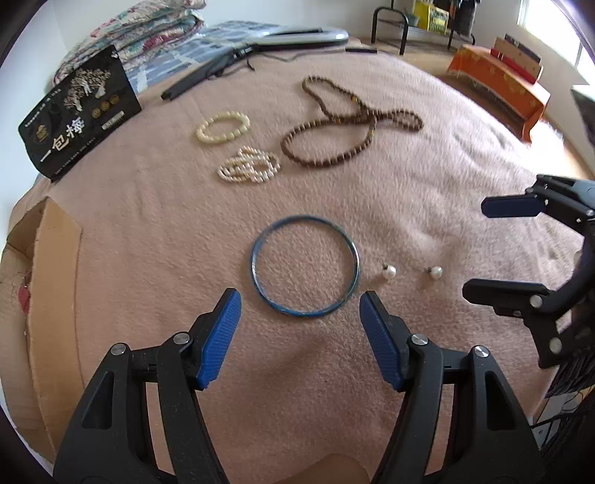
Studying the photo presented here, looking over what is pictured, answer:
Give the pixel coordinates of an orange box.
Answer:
(498,89)

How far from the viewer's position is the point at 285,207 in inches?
6.61

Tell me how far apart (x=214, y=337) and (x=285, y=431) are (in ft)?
0.267

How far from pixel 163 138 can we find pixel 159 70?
50.4 cm

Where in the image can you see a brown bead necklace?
(349,119)

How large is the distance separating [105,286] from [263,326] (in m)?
0.147

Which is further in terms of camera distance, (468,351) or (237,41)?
(237,41)

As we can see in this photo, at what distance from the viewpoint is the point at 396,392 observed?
0.105 meters

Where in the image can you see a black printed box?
[80, 111]

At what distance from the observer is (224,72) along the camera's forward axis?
0.322m

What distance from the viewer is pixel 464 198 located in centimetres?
16.7

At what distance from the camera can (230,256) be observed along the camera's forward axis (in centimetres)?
15.1

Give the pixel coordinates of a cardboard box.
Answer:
(40, 282)

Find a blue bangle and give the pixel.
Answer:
[276,305]

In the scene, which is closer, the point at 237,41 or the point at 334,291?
the point at 334,291

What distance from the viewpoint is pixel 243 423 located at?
0.099m

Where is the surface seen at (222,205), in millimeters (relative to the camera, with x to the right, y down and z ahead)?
(-59, -23, 172)

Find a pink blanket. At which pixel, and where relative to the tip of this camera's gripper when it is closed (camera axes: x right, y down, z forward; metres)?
(427, 194), offset (0.110, -0.069, 0.041)

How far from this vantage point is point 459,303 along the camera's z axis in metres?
0.126

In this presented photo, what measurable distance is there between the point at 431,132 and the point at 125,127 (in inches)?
17.69

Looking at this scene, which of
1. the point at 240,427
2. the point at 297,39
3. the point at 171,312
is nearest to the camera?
the point at 240,427

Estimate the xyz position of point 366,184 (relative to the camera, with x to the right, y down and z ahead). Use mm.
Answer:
(54, -40, 175)

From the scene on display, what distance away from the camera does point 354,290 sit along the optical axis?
0.137m
